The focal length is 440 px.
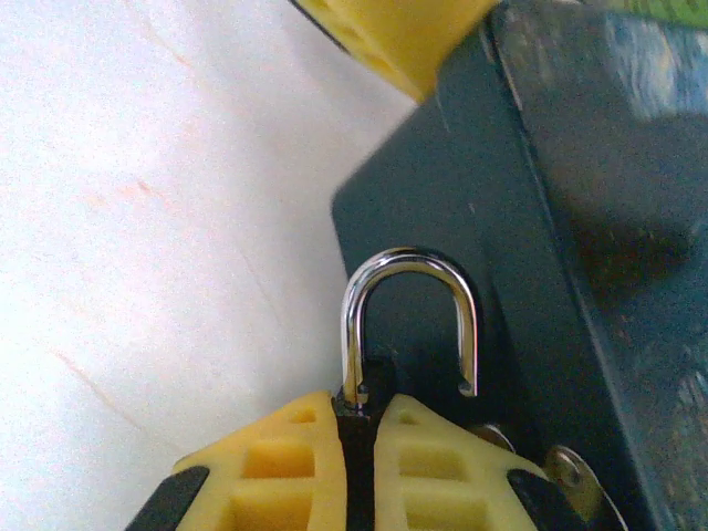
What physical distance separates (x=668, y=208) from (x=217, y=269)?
101 millimetres

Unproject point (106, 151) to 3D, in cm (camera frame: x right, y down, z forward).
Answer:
(-6.3, -3.0, 11.1)

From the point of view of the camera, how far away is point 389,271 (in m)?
0.084

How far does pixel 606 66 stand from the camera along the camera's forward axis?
82mm

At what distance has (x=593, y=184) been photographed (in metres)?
0.072

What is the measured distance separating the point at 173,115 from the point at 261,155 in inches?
1.04

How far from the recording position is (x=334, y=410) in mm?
84

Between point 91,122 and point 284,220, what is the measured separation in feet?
0.183

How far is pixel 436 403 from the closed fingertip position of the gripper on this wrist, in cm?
1.8

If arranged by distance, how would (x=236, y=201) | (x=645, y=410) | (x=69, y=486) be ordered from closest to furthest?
(x=645, y=410)
(x=69, y=486)
(x=236, y=201)

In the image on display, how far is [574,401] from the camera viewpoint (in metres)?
0.065

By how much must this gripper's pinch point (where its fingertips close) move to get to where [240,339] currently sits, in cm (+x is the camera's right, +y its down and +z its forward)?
(-3.0, -1.4, 1.9)

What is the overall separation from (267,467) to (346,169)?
9.5 centimetres

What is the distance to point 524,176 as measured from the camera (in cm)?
6.9

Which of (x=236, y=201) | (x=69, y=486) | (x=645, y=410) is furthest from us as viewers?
(x=236, y=201)

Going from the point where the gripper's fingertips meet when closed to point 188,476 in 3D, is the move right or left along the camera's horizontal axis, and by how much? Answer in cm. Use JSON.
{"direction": "left", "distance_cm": 2.5}

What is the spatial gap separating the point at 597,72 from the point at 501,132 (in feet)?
0.089

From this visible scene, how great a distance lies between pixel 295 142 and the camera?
13.6cm

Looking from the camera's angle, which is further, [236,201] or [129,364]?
[236,201]

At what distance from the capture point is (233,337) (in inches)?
4.43

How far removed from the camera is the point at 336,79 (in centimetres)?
14.9

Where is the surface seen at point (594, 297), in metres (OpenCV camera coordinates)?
(0.037, 0.005, 0.065)

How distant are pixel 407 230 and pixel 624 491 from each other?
0.062 m

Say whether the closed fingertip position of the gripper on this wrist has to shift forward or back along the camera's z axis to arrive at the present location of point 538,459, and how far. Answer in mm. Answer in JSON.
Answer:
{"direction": "back", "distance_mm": 19}

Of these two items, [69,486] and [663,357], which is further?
[69,486]

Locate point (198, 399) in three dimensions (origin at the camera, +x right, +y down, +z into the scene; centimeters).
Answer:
(-3.7, 3.3, 10.5)

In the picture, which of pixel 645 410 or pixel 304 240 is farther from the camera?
pixel 304 240
